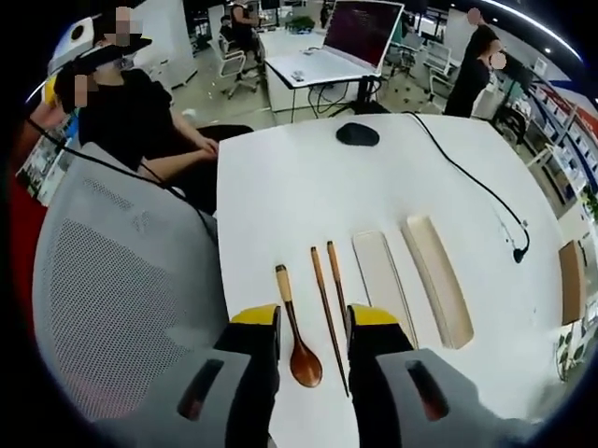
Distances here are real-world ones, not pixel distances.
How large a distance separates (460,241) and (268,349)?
383 mm

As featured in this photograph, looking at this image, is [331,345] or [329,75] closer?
[331,345]

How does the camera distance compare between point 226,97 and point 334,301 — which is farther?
point 226,97

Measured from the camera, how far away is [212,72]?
3.218 metres

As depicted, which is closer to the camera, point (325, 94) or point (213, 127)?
point (213, 127)

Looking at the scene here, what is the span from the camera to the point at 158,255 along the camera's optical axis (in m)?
0.225

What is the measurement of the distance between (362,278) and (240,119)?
2196 mm

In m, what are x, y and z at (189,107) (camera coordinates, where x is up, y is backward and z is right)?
(1.701, -2.280, -1.840)

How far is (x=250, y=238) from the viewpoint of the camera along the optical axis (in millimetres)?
310

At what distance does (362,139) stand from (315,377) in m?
0.463

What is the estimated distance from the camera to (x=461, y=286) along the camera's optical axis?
0.252 meters

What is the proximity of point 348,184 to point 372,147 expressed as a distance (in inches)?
5.35

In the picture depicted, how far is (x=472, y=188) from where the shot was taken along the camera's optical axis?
0.365m

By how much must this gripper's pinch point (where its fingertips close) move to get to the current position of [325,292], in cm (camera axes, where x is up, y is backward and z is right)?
(-5.0, -13.6, 1.3)

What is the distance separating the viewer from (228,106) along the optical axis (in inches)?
83.36

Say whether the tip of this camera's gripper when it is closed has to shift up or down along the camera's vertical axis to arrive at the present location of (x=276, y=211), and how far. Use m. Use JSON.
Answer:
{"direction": "up", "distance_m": 0.067}

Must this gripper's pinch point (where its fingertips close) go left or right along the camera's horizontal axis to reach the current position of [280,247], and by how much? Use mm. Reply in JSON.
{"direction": "left", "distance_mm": 54}

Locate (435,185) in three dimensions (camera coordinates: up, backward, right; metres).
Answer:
(0.072, -0.365, 0.279)

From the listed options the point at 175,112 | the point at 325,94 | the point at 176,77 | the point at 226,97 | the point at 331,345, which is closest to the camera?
the point at 331,345

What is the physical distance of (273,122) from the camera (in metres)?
1.835

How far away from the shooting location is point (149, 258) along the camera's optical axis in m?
0.207

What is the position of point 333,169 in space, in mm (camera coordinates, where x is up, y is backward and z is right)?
(97, -385, 49)

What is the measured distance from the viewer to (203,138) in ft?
2.147

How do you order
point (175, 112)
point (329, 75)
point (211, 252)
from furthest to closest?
point (175, 112) > point (329, 75) > point (211, 252)

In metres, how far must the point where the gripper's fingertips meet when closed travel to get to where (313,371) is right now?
0.161

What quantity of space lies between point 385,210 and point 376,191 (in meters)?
0.043

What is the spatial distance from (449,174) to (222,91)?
3252mm
